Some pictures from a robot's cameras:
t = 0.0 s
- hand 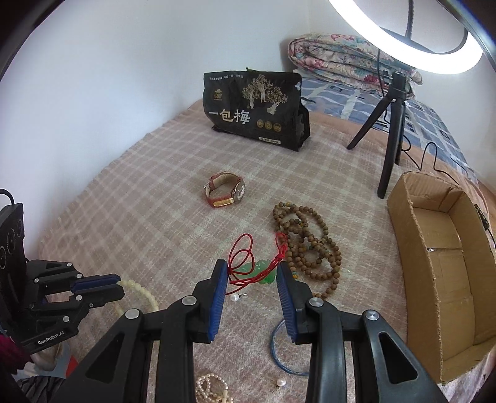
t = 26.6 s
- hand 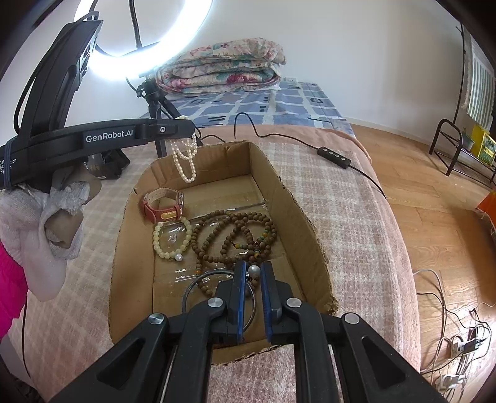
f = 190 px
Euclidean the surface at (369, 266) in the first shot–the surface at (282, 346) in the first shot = 131 mm
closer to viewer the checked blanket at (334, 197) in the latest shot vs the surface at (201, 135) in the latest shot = the checked blanket at (334, 197) in the latest shot
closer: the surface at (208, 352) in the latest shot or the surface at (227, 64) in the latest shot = the surface at (208, 352) in the latest shot
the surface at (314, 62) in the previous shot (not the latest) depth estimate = 734 mm
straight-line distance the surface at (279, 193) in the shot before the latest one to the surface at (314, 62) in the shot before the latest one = 962 mm
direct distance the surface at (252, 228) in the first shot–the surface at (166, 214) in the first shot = 134 mm
